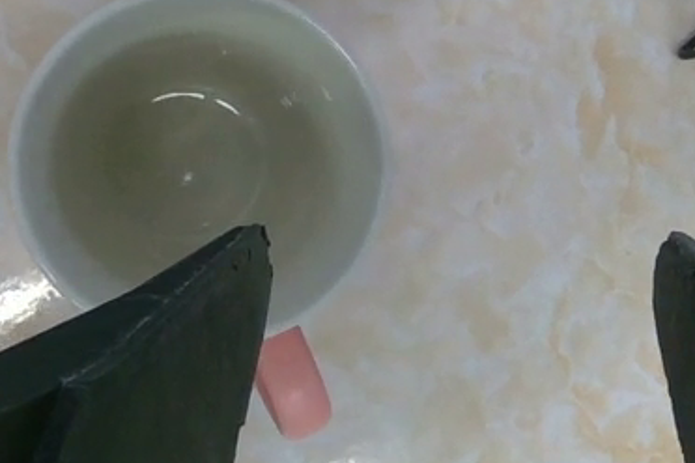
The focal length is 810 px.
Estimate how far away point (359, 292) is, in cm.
29.5
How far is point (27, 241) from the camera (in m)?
0.16
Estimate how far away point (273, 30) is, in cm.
19.0
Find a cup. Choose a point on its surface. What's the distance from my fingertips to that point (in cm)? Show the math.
Where the fingertips would meet: at (453, 252), depth: about 14.9 cm
Cup: at (195, 124), depth: about 26.5 cm
Ahead = object depth - fingertip depth = 26.5 - 14.9 = 11.6 cm
Right of the fingertips: about -8.5 cm
Down from the fingertips: about -2.7 cm
Total distance = sqrt(ahead^2 + right^2 + down^2) = sqrt(11.6^2 + (-8.5)^2 + (-2.7)^2) = 14.6 cm
